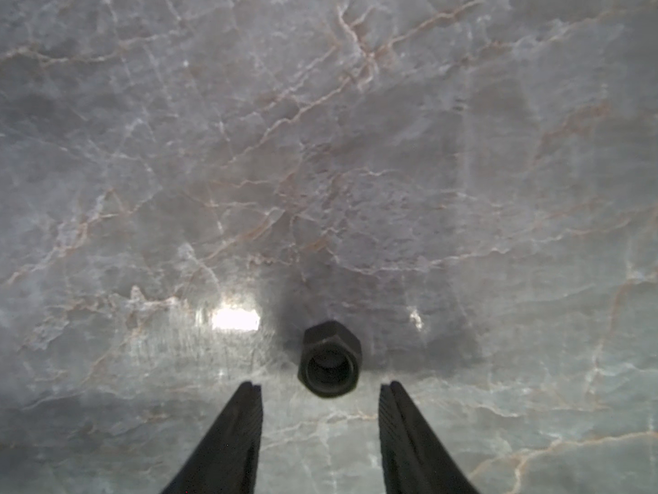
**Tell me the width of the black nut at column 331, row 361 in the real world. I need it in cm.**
2.0 cm.

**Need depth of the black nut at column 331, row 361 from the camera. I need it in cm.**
10.5 cm.

